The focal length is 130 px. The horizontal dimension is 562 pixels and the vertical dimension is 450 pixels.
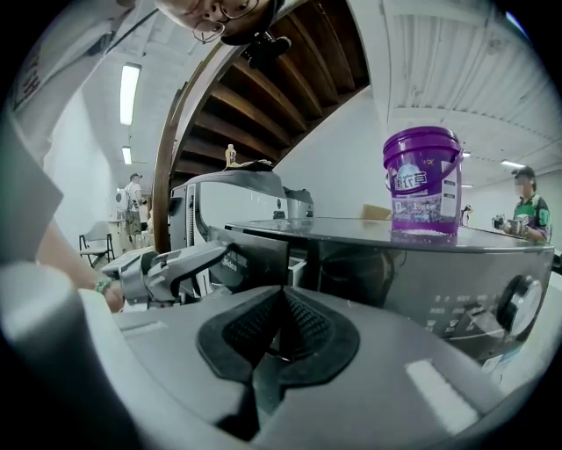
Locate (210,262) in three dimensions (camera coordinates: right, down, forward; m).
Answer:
(-0.089, 0.050, 0.146)

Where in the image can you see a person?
(527, 206)

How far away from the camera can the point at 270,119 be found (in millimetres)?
1248

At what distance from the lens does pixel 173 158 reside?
1.021m

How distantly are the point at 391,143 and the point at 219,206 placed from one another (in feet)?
1.886

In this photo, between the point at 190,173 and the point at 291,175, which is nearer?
the point at 190,173

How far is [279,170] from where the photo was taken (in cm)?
184.5

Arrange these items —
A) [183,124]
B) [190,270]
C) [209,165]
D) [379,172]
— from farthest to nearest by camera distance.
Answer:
[209,165] > [379,172] > [183,124] > [190,270]

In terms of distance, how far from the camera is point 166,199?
3.521ft

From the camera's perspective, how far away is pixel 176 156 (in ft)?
3.259

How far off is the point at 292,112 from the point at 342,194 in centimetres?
109.5

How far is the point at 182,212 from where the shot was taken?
0.588 m

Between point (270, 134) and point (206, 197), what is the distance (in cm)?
125.5

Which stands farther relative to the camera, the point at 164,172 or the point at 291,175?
the point at 291,175

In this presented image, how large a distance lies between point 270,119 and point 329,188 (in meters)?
1.048

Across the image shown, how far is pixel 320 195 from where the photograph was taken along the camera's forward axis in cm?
160.7

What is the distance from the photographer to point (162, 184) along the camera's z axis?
3.350 ft

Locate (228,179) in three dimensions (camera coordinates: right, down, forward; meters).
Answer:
(-0.224, -0.172, 0.509)
